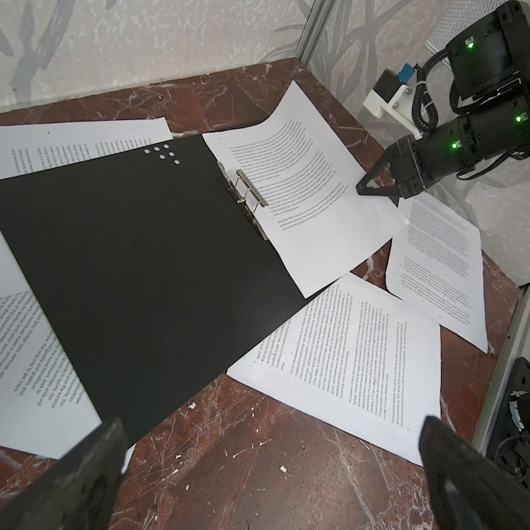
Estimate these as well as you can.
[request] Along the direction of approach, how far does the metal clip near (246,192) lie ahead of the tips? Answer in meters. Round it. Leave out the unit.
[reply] 0.37
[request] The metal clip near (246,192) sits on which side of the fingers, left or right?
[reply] left
